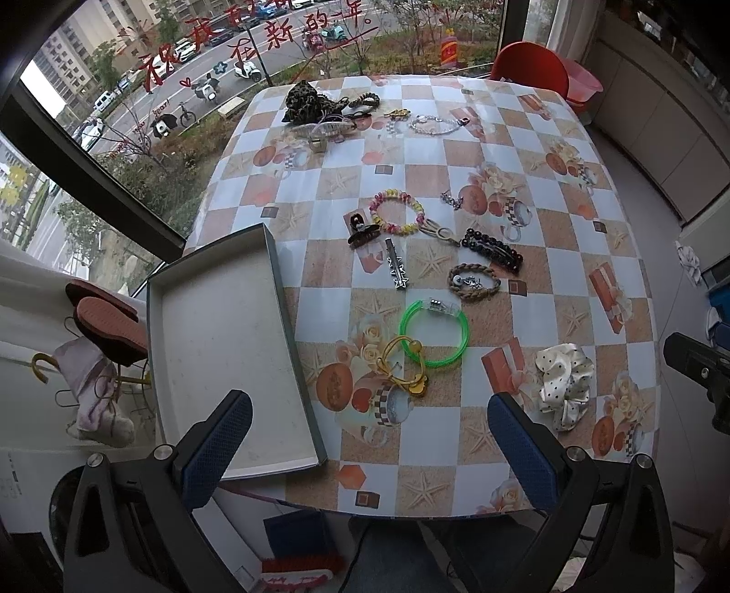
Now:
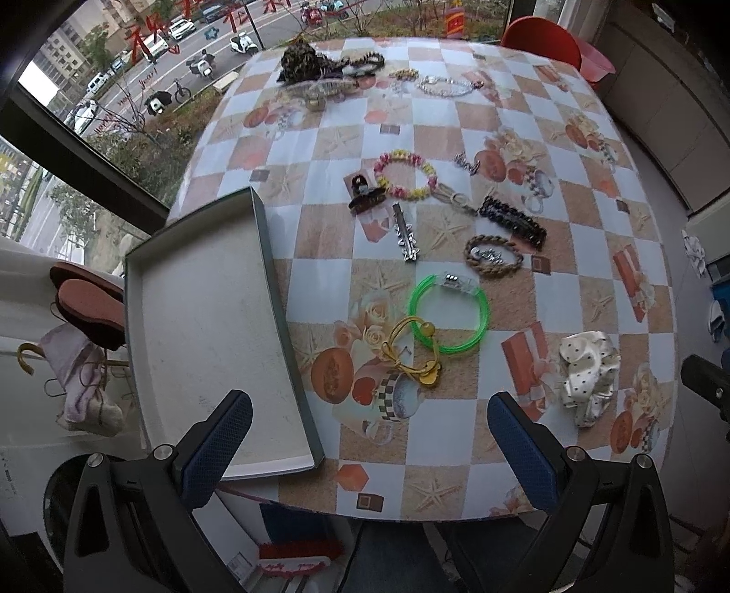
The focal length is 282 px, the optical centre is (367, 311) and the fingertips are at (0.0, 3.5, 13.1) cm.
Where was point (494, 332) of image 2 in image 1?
[474, 348]
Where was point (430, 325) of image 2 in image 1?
[417, 343]
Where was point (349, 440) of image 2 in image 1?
[349, 444]
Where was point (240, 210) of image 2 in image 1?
[253, 244]
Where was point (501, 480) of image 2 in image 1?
[485, 480]
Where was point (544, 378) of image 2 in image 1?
[521, 387]
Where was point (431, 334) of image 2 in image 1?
[418, 350]
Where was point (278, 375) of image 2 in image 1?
[287, 386]
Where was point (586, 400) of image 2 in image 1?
[560, 405]
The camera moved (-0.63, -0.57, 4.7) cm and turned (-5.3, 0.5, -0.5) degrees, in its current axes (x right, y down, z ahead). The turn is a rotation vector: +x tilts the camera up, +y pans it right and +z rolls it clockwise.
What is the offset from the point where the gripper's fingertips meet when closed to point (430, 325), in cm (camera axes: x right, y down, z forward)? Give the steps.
Match in image 1: (417, 343)
Lens distortion: small
Without the rotation = (417, 343) rotated by (5.3, -0.5, 0.5) degrees = (414, 317)
Parallax in x = 414 − 430 = -16 px
Pixels from centre = 414 − 367 = 47 px
Depth = (focal length × move right − pixels from centre × move ahead) ÷ parallax = (282 × (-0.63) − 47 × 4.7) ÷ (-16) = (-177.66 − 220.9) ÷ (-16) = -398.56 ÷ (-16) = 24.9 cm
Right of the camera = (x − centre x) × depth ÷ focal length = (430 − 367) × 24.9 ÷ 282 = 5.6 cm
Down from the camera = (y − centre y) × depth ÷ focal length = (325 − 311) × 24.9 ÷ 282 = 1.2 cm
Offset = (right, down, depth) − fingertips = (5.6, 1.2, 24.9) − (0.0, 3.5, 13.1) = (5.6, -2.3, 11.8) cm
Between the fingers? no
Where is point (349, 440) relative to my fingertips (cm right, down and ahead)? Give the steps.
Match in image 1: (349, 444)
Lens distortion: too large to triangulate
Estimated depth ≈ 25.0 cm
Right of the camera ≈ -1.7 cm
Down from the camera ≈ 12.4 cm
Offset = (right, down, depth) − fingertips = (-1.7, 12.4, 25.0) − (0.0, 3.5, 13.1) = (-1.7, 8.9, 11.9) cm
Between the fingers? no
